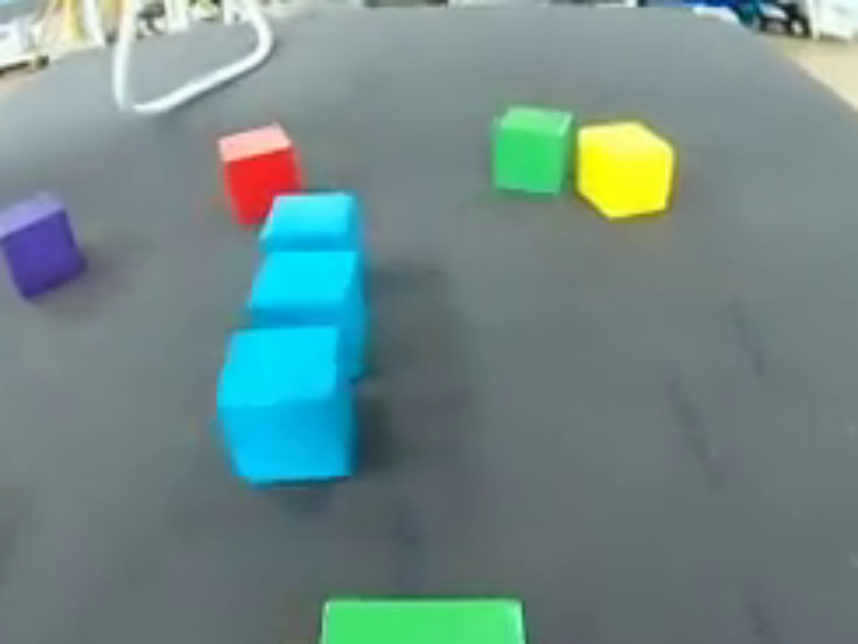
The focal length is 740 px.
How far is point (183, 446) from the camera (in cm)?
20.6
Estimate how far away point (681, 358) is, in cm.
23.1
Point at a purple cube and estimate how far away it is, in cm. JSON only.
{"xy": [43, 253], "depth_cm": 27.1}
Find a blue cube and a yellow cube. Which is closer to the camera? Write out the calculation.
Blue cube: pixel (281, 386), depth ≈ 18.1 cm
Yellow cube: pixel (625, 166), depth ≈ 29.0 cm
Compare the depths: 18.1 < 29.0
Closer: blue cube
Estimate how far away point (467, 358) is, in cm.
23.4
